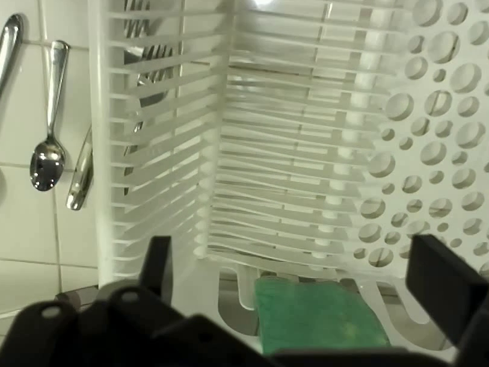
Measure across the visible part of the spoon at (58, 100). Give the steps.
True size ≈ 12.9 cm
Edge pixels: (42, 190), (68, 46)
Size in pixels = √((68 − 42)² + (190 − 46)²) = 146 px
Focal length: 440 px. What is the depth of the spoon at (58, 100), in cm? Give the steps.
Depth = focal length × true size ÷ size in pixels = 440 × 12.9 ÷ 146 = 38.9 cm
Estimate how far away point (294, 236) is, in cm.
43.2
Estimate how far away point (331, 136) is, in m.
0.391
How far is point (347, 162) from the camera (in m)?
0.394
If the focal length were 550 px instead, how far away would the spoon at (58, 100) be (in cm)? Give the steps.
Depth = focal length × true size ÷ size in pixels = 550 × 12.9 ÷ 146 = 48.6 cm
